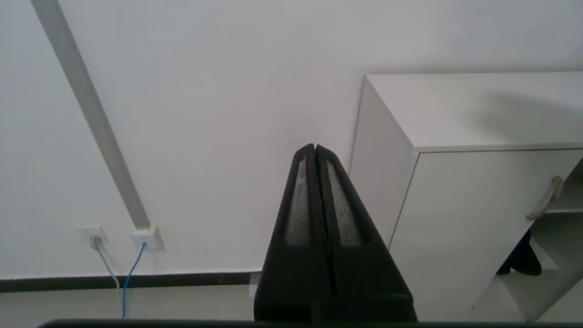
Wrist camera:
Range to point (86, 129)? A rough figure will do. 61cm
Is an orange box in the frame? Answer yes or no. no
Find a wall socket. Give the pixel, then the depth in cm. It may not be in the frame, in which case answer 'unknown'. (89, 231), 80cm
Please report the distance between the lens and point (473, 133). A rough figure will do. 38cm
